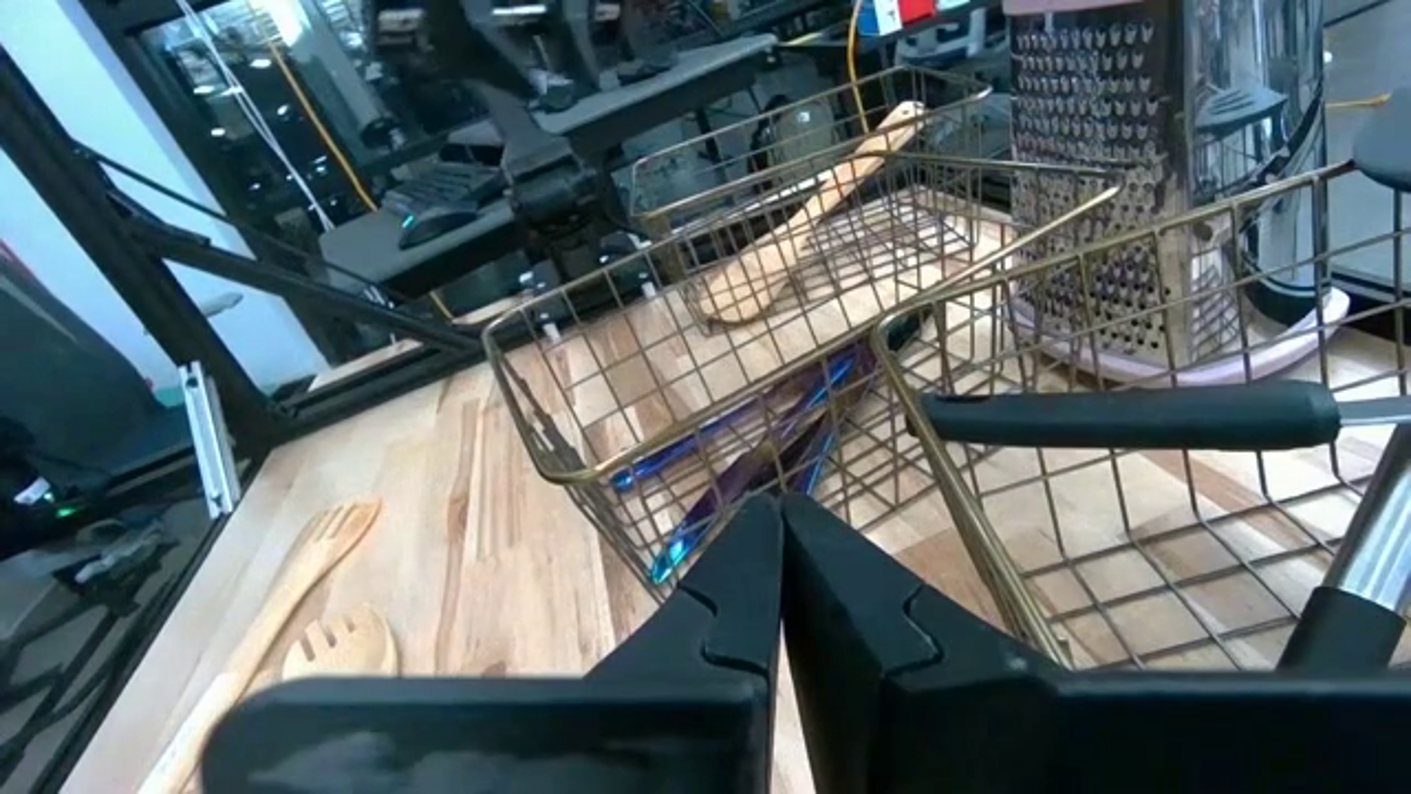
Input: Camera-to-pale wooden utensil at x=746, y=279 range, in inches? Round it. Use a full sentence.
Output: The pale wooden utensil at x=746, y=279 is at a depth of 25 inches.
